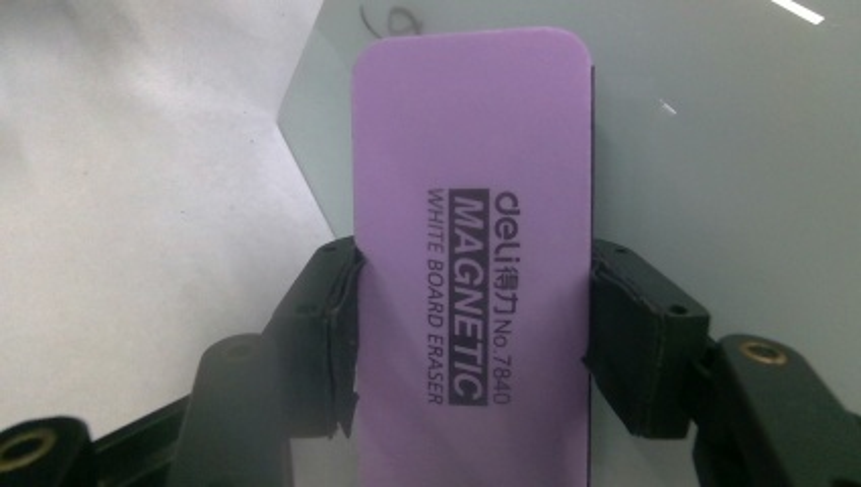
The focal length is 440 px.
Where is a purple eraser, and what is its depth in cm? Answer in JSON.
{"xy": [474, 100], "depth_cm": 8.1}
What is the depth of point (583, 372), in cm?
7.9
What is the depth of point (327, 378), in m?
0.07
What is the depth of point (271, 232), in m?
0.18
